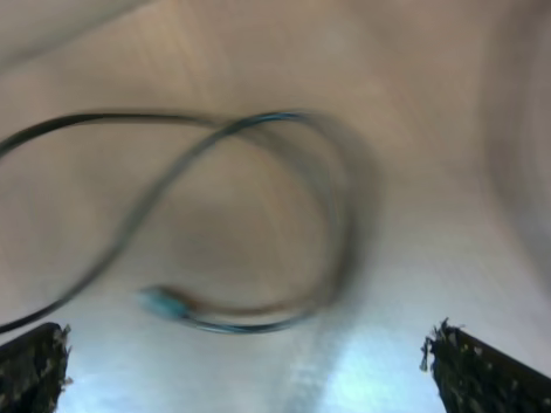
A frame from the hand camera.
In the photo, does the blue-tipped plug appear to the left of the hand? Yes.
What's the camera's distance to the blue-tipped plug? About 0.246 metres.
